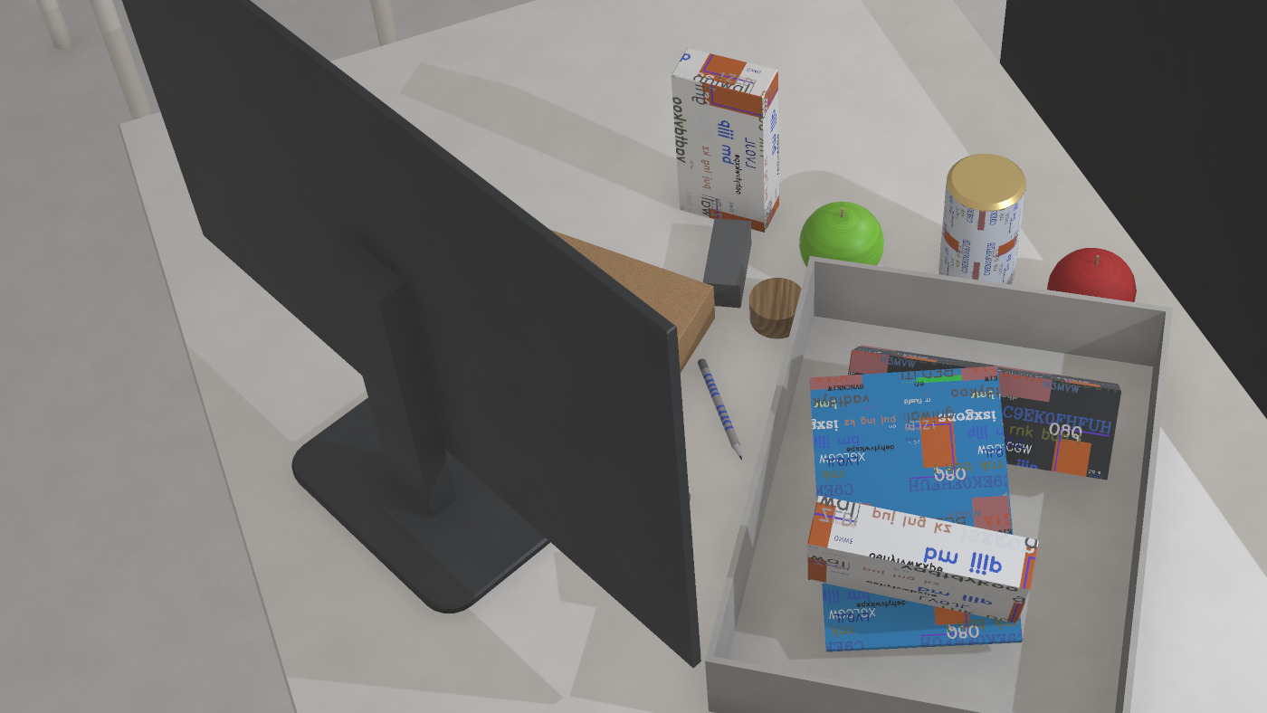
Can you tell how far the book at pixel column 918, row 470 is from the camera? 1.50 m
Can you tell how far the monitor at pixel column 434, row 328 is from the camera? 1.40 m
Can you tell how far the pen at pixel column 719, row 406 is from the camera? 1.64 m
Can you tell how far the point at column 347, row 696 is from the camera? 1.50 m
